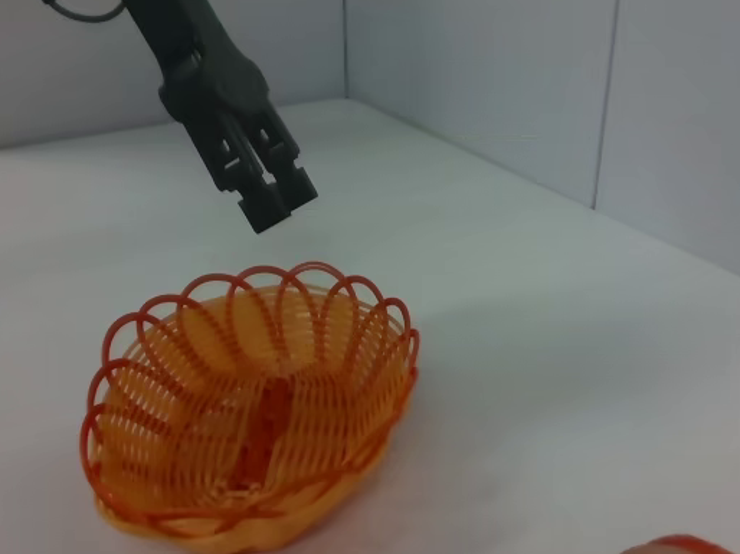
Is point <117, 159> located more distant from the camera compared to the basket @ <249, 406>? Yes
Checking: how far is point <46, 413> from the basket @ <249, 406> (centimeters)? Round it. 10cm
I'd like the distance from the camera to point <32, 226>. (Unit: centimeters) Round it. 63cm
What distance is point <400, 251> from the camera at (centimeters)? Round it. 58cm
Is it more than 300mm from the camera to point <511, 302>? Yes
